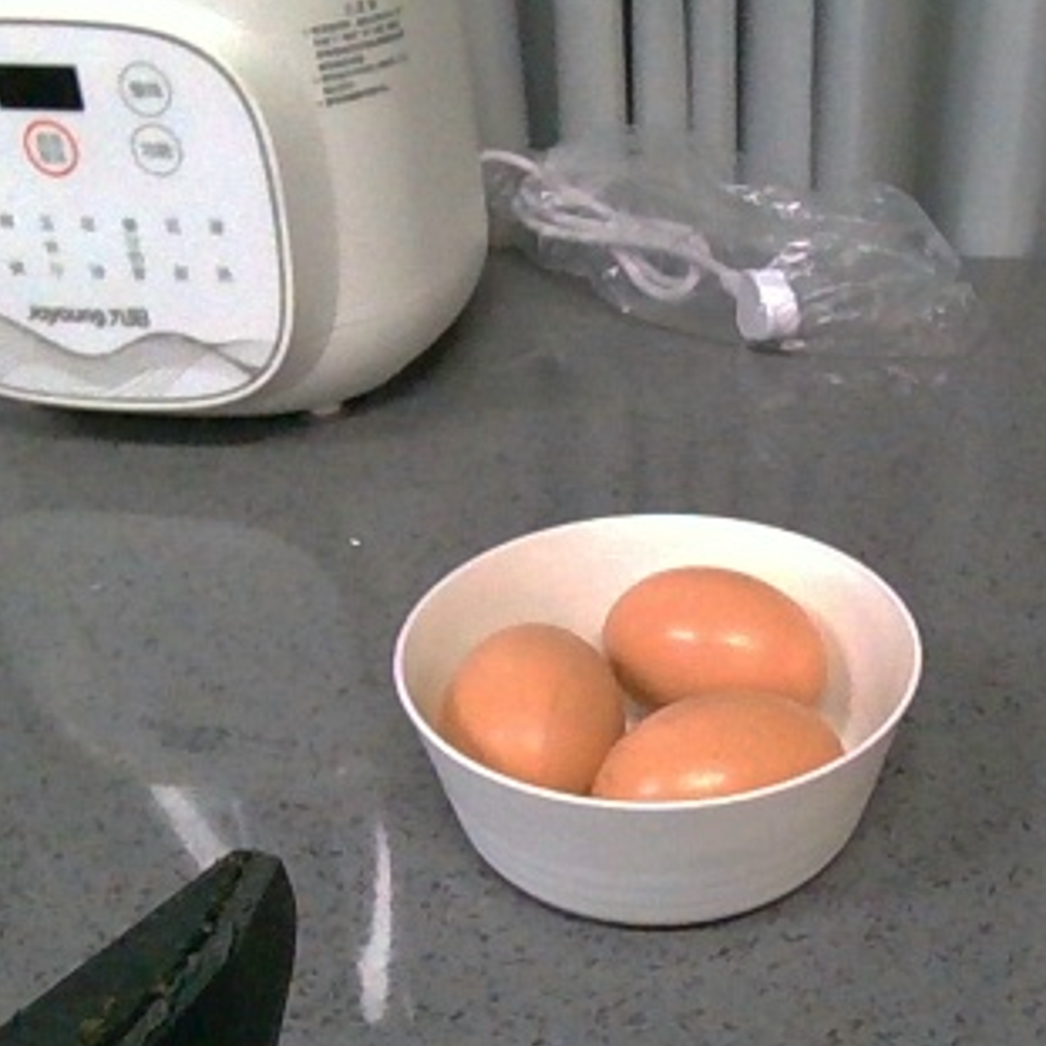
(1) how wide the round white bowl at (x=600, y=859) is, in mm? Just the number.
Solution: 109
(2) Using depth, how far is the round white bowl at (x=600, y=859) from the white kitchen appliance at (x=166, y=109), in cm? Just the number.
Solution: 30
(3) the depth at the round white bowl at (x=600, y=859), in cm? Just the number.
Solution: 27
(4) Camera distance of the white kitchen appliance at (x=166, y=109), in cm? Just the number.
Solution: 43
